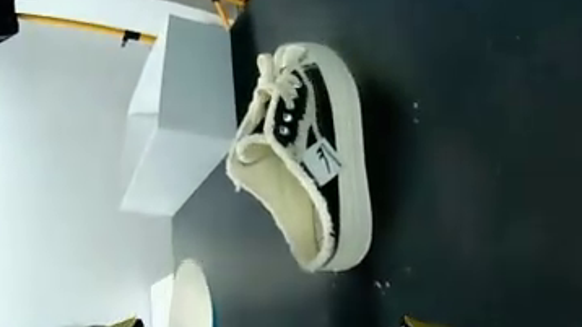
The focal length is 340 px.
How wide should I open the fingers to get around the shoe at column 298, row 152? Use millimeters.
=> 137 mm
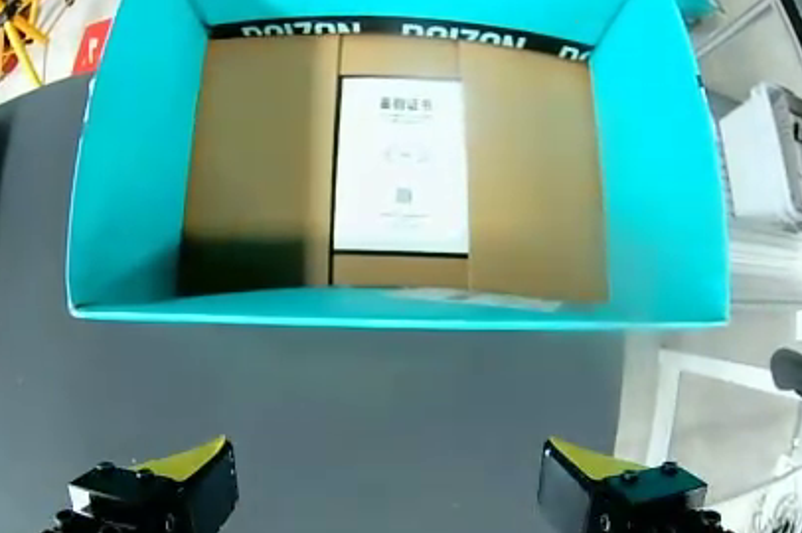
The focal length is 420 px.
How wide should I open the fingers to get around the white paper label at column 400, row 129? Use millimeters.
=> 112 mm
